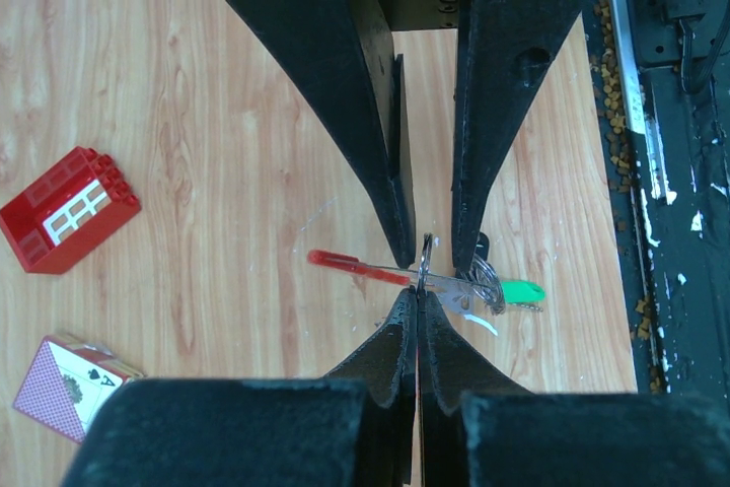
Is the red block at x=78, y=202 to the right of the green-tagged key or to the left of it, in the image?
left
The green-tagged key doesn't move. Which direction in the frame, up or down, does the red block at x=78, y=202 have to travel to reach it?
down
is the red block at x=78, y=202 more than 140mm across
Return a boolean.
False
